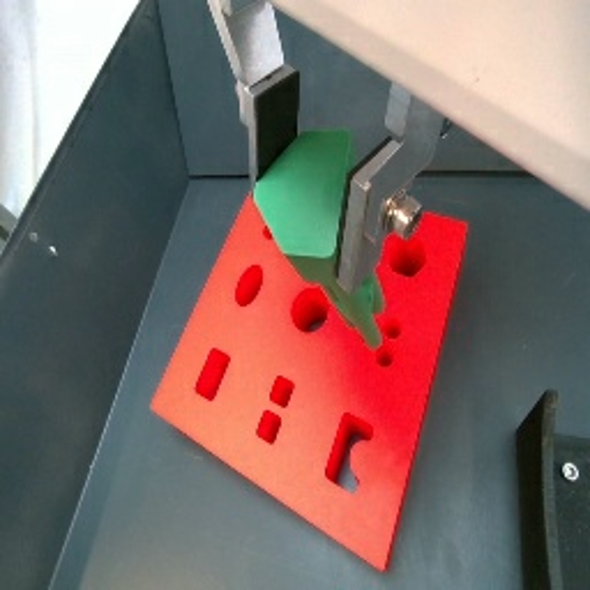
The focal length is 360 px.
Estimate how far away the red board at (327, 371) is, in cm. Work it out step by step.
Real span ≈ 23.0 cm
Edges: (184, 336), (427, 397)
Apparent span = √((427 − 184)² + (397 − 336)²) = 251 px
Depth = focal length × real span ÷ apparent span = 360 × 23.0 ÷ 251 = 33.0 cm
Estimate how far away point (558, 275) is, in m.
0.334
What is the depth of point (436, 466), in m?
0.303
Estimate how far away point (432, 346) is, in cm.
29.1
